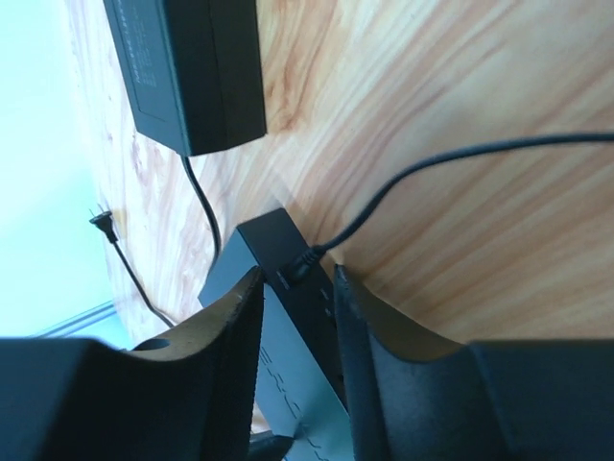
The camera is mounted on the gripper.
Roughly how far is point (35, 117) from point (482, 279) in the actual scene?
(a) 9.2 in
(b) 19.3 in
(b) 19.3 in
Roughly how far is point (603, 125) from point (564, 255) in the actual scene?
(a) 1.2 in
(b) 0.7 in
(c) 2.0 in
(a) 1.2 in
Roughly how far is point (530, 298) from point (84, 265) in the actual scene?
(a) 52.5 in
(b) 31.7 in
(b) 31.7 in
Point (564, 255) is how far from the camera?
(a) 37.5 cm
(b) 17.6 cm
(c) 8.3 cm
(c) 8.3 cm
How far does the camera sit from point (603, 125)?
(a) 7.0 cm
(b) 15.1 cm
(a) 7.0 cm
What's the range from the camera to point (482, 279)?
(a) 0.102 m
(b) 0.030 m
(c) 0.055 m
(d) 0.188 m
(a) 0.102 m
